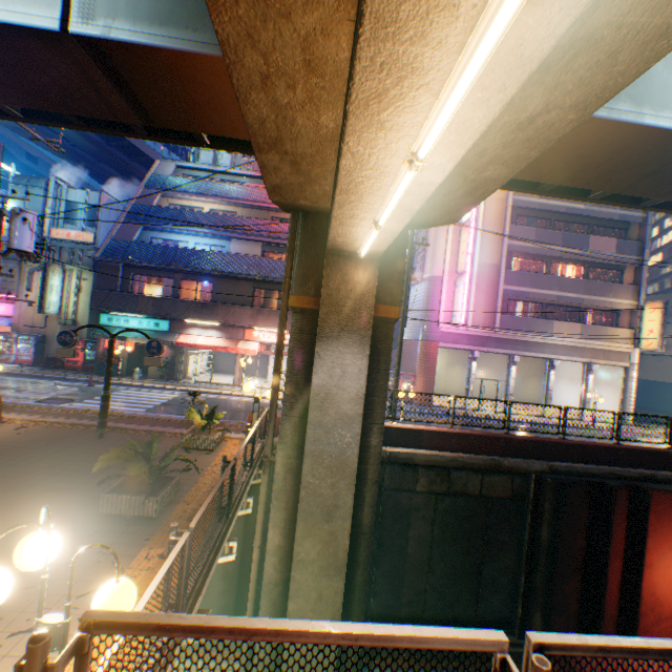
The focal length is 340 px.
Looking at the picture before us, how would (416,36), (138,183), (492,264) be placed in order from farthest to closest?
(138,183) > (492,264) > (416,36)

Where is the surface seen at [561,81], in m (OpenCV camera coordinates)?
(2.43, -2.75, 3.62)

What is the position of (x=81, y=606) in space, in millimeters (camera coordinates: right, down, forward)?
(-3298, 3502, 4352)

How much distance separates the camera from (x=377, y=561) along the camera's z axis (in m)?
12.1

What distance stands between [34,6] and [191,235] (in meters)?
20.7

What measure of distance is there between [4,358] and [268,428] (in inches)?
930

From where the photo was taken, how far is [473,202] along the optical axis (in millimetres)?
6734

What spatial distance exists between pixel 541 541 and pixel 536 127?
1335 centimetres

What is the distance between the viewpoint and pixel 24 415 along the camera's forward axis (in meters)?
11.5

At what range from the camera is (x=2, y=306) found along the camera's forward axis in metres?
23.6

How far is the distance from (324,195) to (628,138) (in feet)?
17.6

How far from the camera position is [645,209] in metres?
11.1

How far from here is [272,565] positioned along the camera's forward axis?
9.61 meters

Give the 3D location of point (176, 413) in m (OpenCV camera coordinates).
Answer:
(-7.34, 3.56, 15.50)

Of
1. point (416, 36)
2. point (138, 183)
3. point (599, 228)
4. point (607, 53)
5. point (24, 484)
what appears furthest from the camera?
point (138, 183)

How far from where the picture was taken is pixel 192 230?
76.5 feet

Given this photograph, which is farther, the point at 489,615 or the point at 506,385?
the point at 506,385

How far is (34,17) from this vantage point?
184 inches

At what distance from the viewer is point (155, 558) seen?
5352 mm

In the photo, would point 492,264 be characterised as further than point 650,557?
Yes

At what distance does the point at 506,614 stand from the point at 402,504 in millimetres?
5763

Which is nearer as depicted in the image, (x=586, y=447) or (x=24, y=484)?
(x=24, y=484)

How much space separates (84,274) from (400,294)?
24.1m
